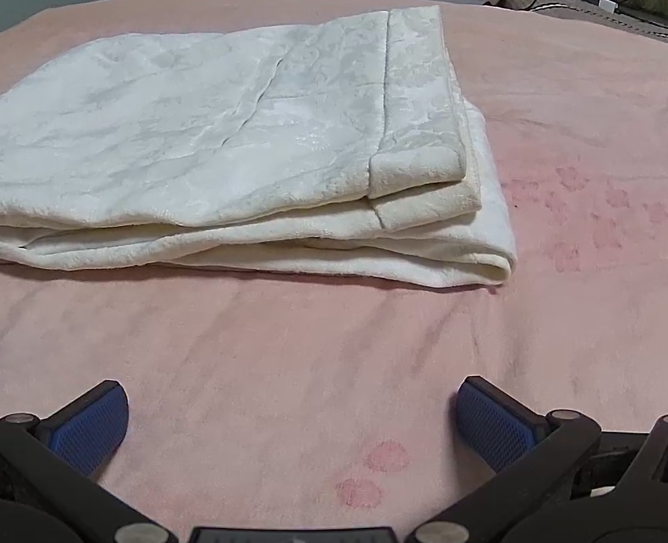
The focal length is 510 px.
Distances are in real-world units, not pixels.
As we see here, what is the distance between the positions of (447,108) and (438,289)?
88 mm

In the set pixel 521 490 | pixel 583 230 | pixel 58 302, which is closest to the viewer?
pixel 521 490

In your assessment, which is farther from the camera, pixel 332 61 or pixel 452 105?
pixel 332 61

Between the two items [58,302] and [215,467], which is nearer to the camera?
[215,467]

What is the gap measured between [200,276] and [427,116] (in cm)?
11.9

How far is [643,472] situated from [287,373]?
0.114 m

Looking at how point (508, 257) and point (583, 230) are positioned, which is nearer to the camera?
point (508, 257)

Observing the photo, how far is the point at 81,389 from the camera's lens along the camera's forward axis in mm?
150

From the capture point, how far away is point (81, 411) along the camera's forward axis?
104 mm

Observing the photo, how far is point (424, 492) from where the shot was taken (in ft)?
0.431

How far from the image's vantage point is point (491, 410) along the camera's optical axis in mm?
118

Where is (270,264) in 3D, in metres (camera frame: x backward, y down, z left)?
(-0.190, -0.003, 0.023)

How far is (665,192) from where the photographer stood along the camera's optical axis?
25.6 centimetres

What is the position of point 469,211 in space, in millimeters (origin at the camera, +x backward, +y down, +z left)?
(-180, -21, -49)

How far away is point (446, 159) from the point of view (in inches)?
6.87

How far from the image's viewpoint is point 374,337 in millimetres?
174

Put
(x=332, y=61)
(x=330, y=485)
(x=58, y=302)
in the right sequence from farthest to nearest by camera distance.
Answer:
1. (x=332, y=61)
2. (x=58, y=302)
3. (x=330, y=485)

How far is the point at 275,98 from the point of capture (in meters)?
0.256

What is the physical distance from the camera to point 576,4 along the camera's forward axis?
962 mm

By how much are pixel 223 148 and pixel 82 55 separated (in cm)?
18.1

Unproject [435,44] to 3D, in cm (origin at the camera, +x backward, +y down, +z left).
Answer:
(-25.8, -12.4, -5.7)

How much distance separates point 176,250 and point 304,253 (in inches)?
1.86

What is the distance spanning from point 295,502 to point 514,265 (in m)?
0.118
